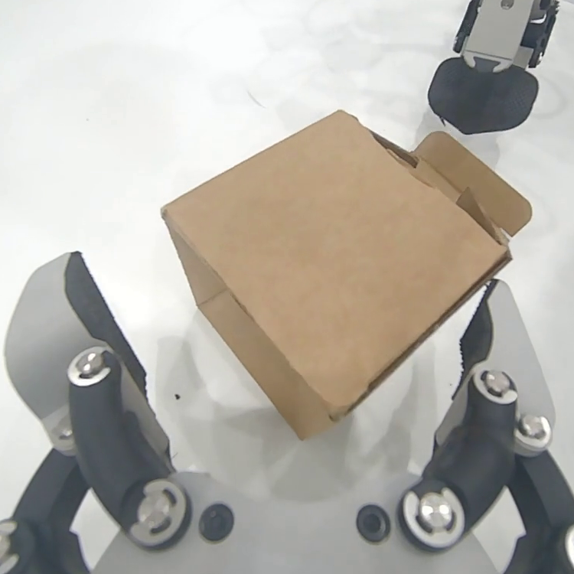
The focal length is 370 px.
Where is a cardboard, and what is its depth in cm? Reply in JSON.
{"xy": [331, 251], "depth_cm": 10.6}
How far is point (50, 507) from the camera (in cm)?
7.2
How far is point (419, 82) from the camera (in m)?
0.290
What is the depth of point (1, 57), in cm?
26.3
